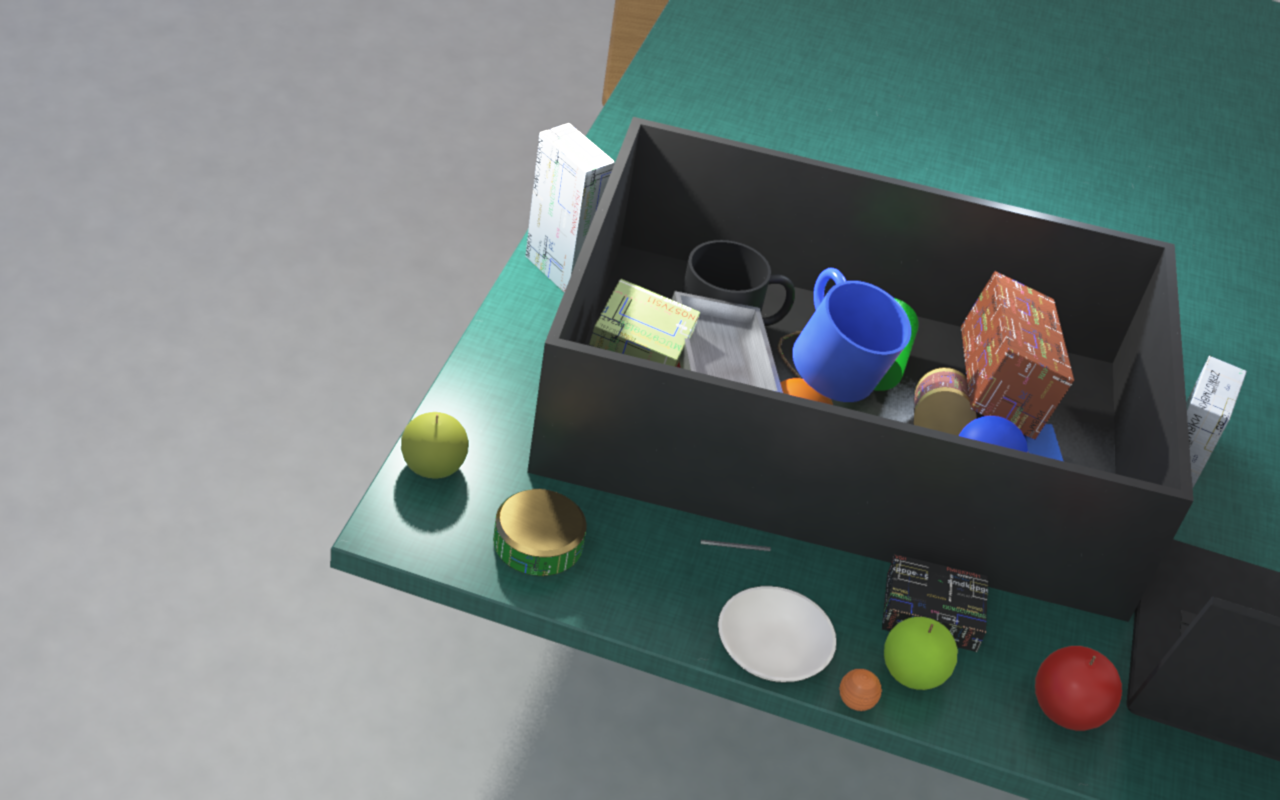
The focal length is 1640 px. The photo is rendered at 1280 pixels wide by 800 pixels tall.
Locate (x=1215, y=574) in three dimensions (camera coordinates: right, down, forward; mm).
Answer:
(571, 173, 1623)

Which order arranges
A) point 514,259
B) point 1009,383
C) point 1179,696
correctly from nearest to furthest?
point 1179,696
point 1009,383
point 514,259

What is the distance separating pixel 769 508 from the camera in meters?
1.574

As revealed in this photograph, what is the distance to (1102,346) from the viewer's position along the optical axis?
1.850 metres

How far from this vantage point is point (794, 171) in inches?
70.12

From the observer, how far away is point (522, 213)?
3.093m

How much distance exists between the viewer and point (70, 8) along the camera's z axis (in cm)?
338.8

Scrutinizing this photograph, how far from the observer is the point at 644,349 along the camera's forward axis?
5.257 feet

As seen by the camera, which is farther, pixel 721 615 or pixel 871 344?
pixel 871 344

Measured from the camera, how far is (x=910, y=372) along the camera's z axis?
1799 mm

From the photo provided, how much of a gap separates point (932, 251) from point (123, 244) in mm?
1620

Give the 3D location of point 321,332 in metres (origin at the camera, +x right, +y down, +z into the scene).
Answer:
(-0.539, -0.114, 2.769)

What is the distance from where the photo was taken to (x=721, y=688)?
1.468 m

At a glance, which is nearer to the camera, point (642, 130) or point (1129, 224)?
point (642, 130)

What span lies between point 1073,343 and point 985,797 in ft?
2.420

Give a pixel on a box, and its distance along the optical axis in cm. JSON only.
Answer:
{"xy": [644, 325], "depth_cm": 161.7}

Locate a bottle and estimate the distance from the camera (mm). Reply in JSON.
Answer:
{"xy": [943, 402], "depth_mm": 1635}

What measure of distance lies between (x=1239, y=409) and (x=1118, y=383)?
0.149 meters

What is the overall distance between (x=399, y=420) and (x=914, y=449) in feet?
4.323
